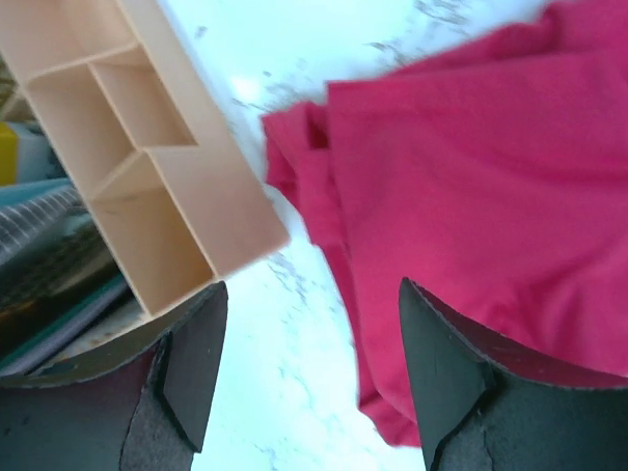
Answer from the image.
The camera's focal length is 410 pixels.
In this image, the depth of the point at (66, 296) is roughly 39.0 cm.
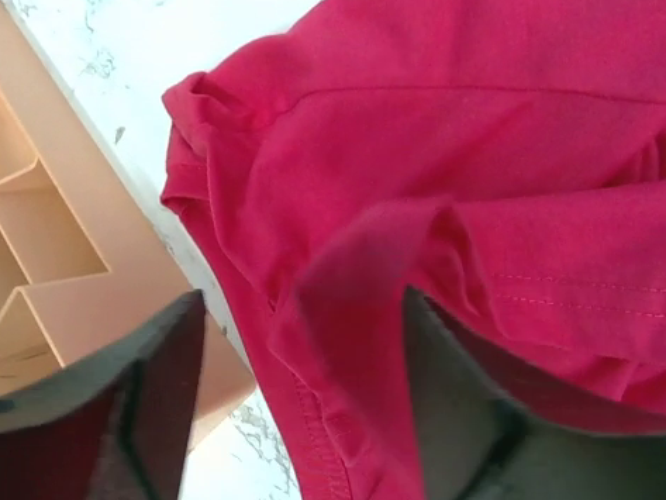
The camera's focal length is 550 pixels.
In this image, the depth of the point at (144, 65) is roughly 29.6 cm.
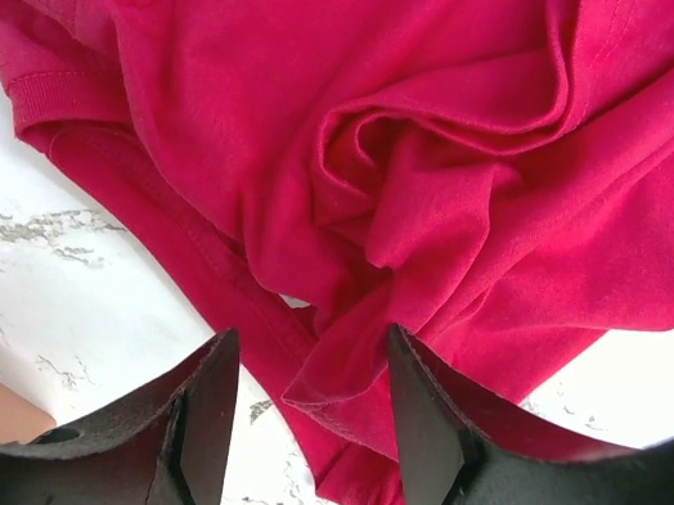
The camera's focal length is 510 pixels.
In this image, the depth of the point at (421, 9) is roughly 16.1 cm.
